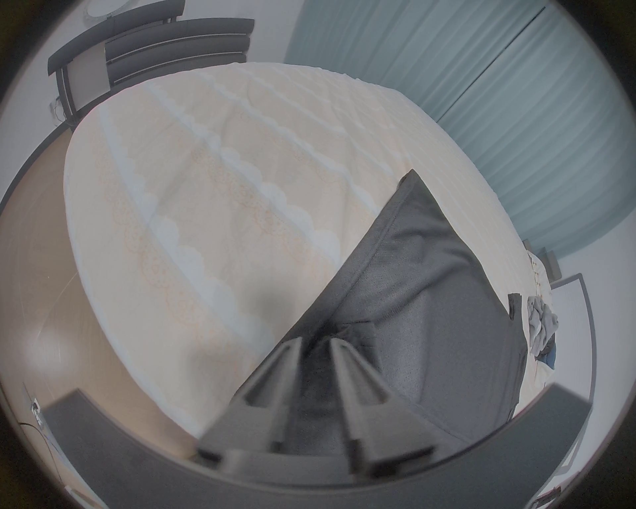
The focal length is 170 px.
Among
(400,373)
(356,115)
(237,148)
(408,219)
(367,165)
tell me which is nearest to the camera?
(400,373)

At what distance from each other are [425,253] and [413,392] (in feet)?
0.428

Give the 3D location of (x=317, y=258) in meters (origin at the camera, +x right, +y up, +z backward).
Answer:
(0.000, -0.002, -0.121)

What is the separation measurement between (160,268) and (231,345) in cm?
6.3

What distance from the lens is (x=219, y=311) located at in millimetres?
87

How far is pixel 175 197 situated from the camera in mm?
98

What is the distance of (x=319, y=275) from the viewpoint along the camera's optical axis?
117 mm

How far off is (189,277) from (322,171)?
143mm

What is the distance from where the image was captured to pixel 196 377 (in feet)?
0.229

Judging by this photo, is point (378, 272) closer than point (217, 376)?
No

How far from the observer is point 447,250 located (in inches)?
7.08

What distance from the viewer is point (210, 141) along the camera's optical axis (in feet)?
0.408

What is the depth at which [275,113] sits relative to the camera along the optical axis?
178 millimetres

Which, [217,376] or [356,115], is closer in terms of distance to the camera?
[217,376]

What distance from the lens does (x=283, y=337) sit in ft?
0.311

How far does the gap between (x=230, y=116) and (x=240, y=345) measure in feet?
0.726

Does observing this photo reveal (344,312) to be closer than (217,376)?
No

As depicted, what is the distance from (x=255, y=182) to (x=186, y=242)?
68 mm

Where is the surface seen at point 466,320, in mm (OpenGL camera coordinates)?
(179, -79, -157)

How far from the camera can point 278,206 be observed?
4.92 inches

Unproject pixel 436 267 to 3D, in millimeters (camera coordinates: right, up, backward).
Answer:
(124, -13, -156)

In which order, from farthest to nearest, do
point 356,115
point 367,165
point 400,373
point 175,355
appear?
point 356,115 → point 367,165 → point 400,373 → point 175,355

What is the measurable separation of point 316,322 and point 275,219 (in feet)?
0.246
